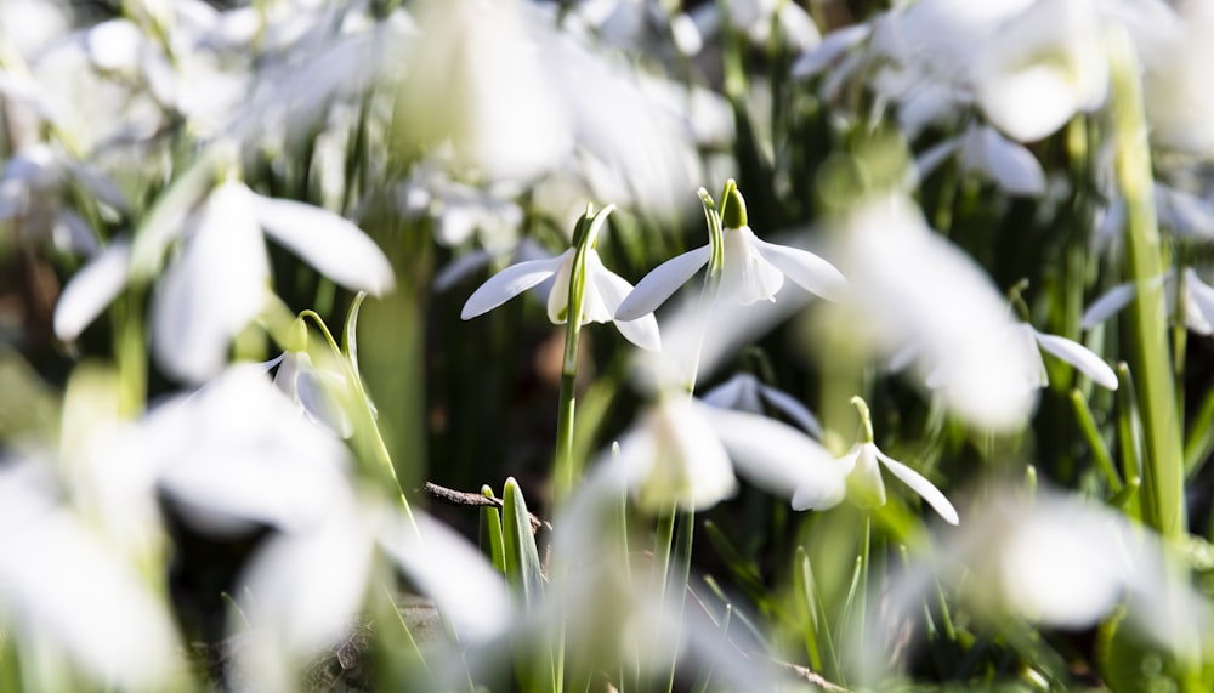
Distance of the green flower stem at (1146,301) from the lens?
It's about 12.0 in away.
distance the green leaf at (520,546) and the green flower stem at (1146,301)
Roughly 4.8 in in a straight line.
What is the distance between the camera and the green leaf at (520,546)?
Depth: 10.6 in.
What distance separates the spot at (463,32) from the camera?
It's 7.4 in away.
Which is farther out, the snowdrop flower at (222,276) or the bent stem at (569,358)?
The bent stem is the more distant one.
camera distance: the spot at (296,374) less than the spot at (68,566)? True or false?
False.
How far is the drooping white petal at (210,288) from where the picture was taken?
About 8.6 in from the camera.
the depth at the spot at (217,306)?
8.4 in from the camera.
